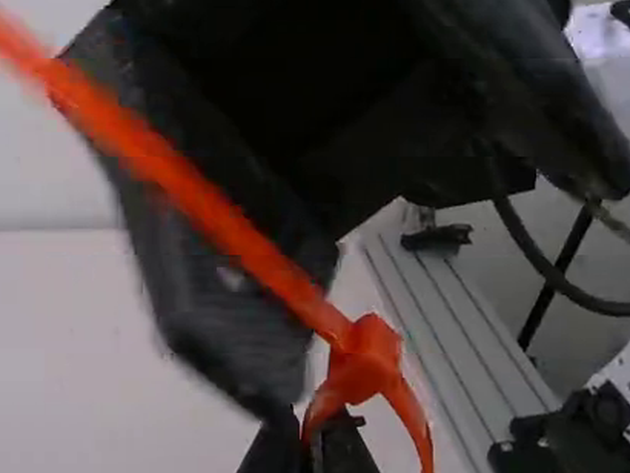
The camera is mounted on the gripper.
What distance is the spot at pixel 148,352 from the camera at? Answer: approximately 27.3 inches
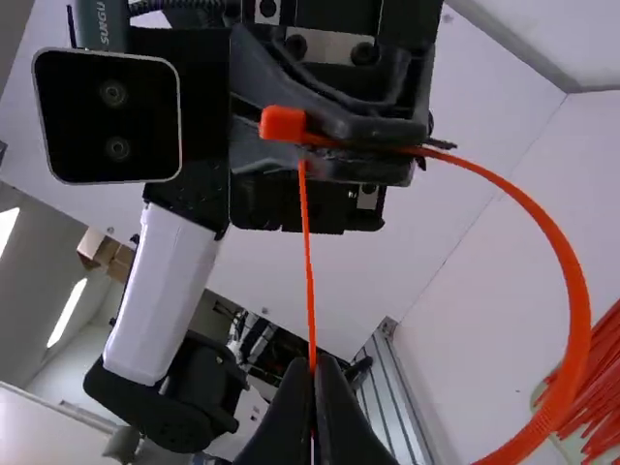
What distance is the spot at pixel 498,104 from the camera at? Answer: approximately 30.6 inches
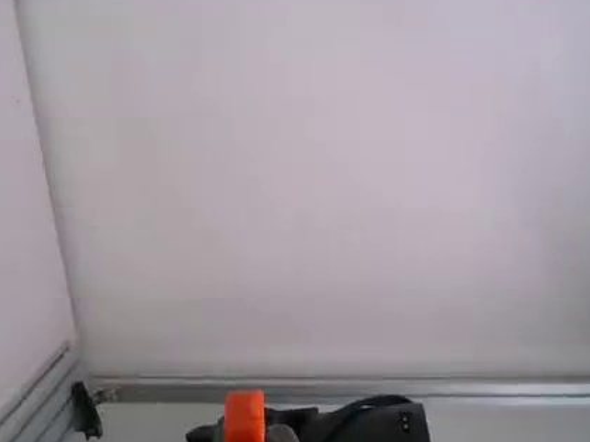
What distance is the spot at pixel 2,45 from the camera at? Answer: approximately 31.7 inches
